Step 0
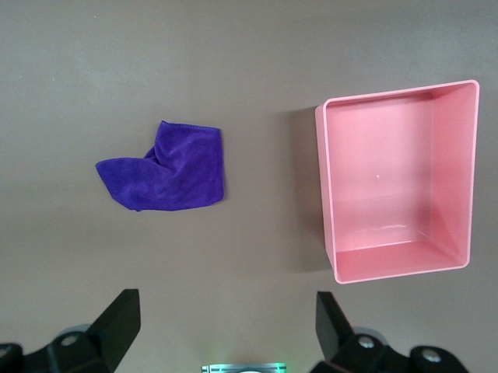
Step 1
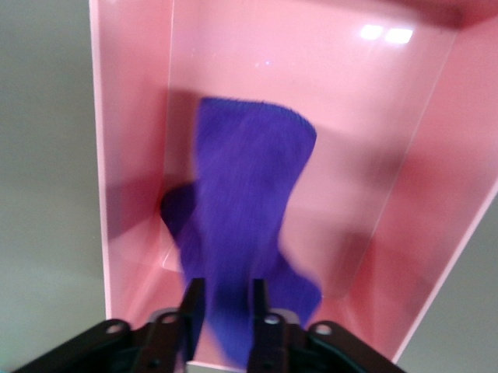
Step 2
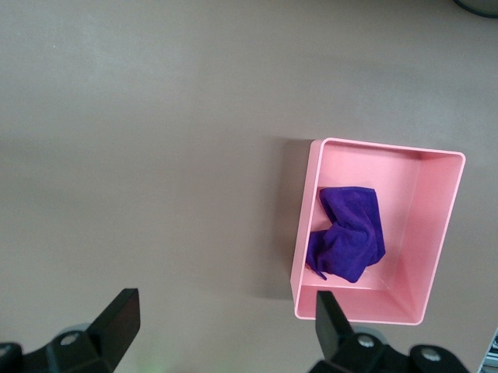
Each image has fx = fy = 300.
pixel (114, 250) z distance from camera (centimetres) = 59.3
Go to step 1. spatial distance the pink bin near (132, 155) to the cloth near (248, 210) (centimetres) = 9.8
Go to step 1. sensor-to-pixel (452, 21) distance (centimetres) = 22.5
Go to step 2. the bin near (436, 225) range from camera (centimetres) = 53.2
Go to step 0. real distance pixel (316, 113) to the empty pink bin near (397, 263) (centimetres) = 31.7
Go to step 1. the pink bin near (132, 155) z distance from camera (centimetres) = 22.0
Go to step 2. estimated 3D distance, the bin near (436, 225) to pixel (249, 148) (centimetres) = 36.2
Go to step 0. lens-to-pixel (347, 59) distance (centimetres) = 53.6
